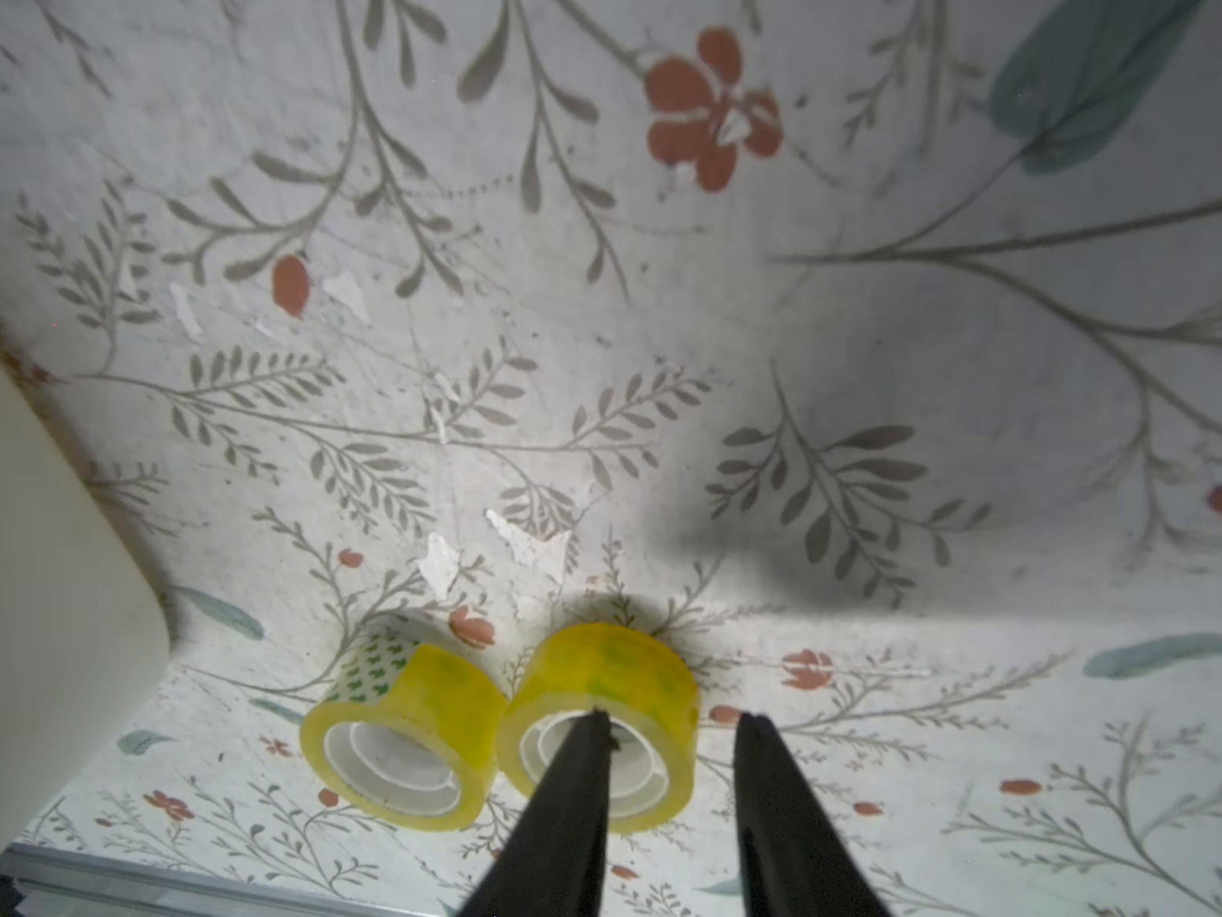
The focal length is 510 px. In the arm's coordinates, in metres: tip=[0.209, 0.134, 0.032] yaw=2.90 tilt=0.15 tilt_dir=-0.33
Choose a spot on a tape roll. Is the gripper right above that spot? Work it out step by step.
Tape roll: pixel (402, 756)
Going straight down, the gripper lands at: (698, 634)
Gap right in the image: about -0.079 m
Gap up in the image: about -0.044 m
Image right, in the arm's axes = (cos(yaw), sin(yaw)) = (cos(2.90), sin(2.90)) = (-0.971, 0.239)
Image up, in the arm's axes = (-sin(yaw), cos(yaw)) = (-0.239, -0.971)
Move = gap right * image right + gap up * image up = -0.079 * (-0.971, 0.239) + (-0.044) * (-0.239, -0.971) = (0.087, 0.024) m
New position = tip + move = (0.209, 0.134) + (0.087, 0.024) = (0.296, 0.158) m
Distance to move = sqrt(0.087^2 + 0.024^2) = 0.090 m
Lined up (within 0.02 m)? 0.090 >= 0.02, so no
